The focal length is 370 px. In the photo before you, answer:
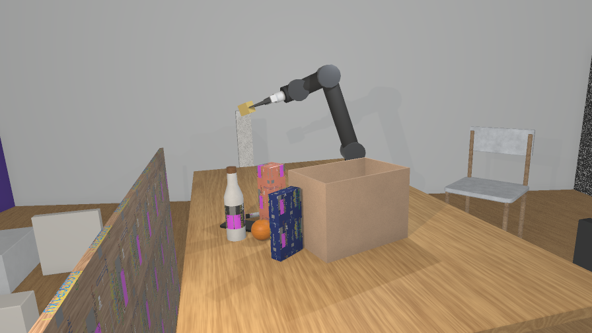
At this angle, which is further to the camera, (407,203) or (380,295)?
(407,203)

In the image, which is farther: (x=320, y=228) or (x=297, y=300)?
(x=320, y=228)

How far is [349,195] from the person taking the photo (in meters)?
0.977

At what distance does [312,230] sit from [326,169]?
22.7 cm

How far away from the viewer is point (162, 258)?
5.404ft

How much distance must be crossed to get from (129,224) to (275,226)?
44.4 cm

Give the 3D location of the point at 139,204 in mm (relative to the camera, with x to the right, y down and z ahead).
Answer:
(-534, 129, 1244)

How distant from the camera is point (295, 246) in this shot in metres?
1.039

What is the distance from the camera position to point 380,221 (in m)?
1.053

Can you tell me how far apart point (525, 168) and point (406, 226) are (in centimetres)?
189.6

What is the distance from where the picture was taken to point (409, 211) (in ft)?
4.393

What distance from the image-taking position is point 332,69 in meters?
1.491

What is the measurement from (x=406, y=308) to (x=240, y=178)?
1269 millimetres

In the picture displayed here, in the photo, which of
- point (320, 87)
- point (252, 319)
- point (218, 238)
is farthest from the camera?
point (320, 87)

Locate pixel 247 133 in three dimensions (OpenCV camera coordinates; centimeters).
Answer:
(-34.0, -23.3, 255.5)

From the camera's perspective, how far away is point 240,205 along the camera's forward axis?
3.694 feet

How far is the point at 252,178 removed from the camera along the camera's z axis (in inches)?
75.20
